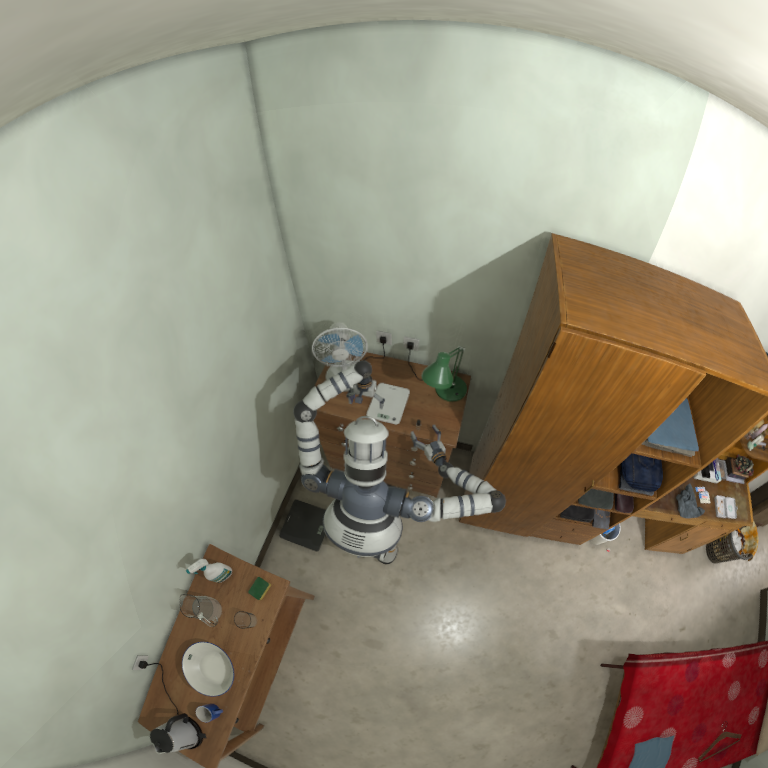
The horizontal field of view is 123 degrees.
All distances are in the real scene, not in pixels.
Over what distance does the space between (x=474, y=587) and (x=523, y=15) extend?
8.545 feet

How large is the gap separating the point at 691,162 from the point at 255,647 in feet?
8.21

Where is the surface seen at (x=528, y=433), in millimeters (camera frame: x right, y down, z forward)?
(523, 179, 1220)

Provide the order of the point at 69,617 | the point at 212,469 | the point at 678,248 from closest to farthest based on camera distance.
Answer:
the point at 69,617
the point at 678,248
the point at 212,469

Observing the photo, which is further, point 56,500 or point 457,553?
point 457,553

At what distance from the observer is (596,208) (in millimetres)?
1017

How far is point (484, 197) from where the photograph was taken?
1.15 m

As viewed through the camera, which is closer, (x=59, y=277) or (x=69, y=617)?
(x=59, y=277)

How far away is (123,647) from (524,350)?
80.65 inches

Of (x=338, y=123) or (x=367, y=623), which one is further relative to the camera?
(x=367, y=623)

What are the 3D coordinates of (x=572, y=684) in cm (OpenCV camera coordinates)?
(120.6, 192.2, 149.7)

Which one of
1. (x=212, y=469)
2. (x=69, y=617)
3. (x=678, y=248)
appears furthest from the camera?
(x=212, y=469)

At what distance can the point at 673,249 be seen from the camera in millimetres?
986

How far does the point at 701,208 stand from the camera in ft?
2.67

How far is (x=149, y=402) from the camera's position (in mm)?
1027

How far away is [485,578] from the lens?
2019mm

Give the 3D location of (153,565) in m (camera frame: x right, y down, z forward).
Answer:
(-0.928, 0.730, 1.109)

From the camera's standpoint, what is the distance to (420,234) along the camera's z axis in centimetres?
136.5

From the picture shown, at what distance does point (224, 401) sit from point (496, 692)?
7.469 ft

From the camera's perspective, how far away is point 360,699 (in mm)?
1565

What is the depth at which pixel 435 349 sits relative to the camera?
1873 millimetres

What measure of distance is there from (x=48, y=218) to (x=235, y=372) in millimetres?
1052

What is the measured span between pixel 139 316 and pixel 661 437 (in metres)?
1.89
